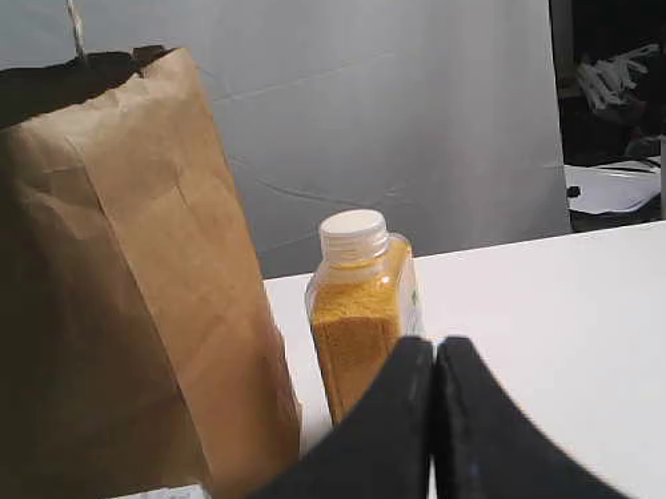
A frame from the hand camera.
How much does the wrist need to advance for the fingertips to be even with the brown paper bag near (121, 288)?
approximately 15.7 centimeters
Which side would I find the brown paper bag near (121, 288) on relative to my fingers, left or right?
left
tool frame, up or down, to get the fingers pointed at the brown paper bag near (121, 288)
down
